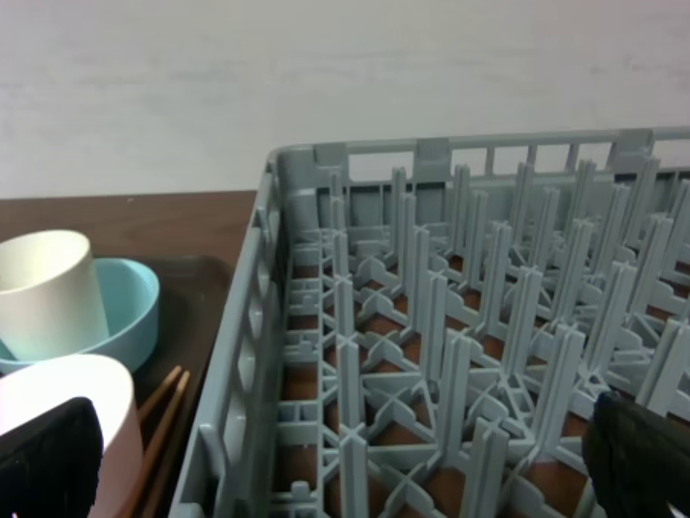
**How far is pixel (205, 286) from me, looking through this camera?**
425 millimetres

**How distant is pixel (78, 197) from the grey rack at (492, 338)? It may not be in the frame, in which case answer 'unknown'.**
525 millimetres

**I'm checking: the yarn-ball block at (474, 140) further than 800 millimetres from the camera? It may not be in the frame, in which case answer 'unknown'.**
unknown

